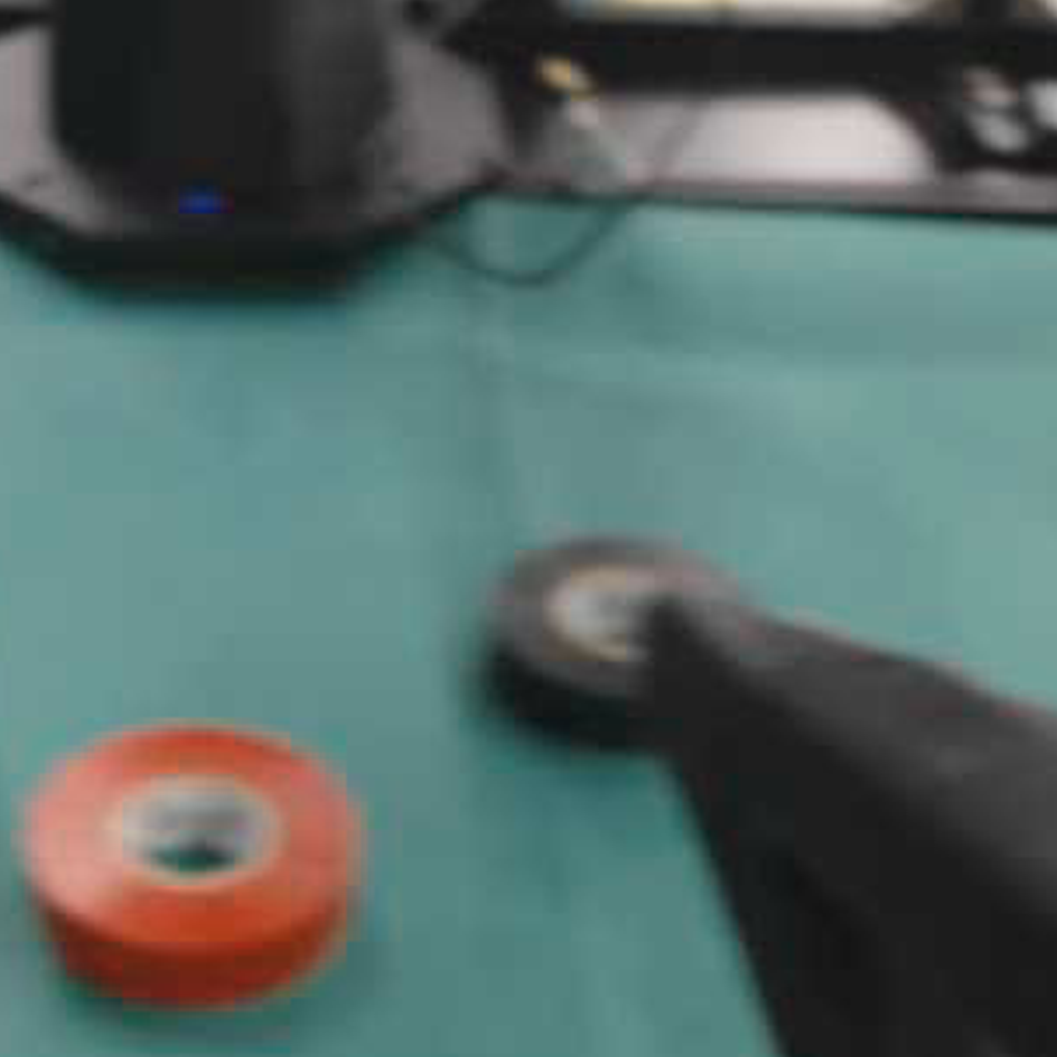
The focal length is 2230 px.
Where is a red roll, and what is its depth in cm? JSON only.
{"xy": [194, 848], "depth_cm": 51.9}
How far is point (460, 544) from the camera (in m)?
0.646
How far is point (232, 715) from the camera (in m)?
0.578
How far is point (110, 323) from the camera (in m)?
0.749
